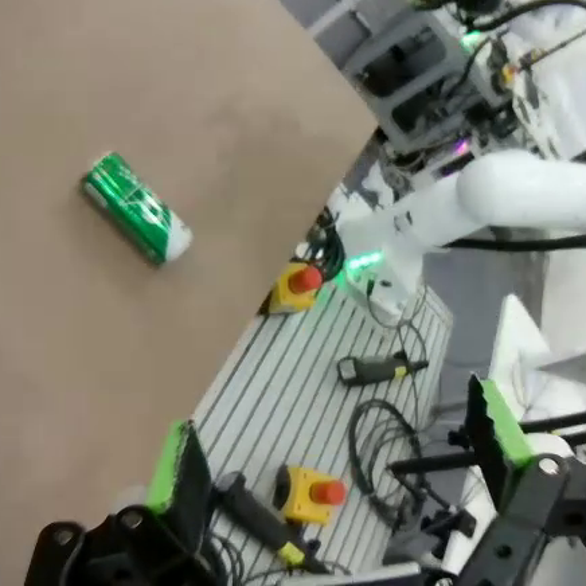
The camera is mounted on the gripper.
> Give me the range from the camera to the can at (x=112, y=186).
18.6 in.
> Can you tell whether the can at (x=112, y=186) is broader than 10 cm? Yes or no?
No.
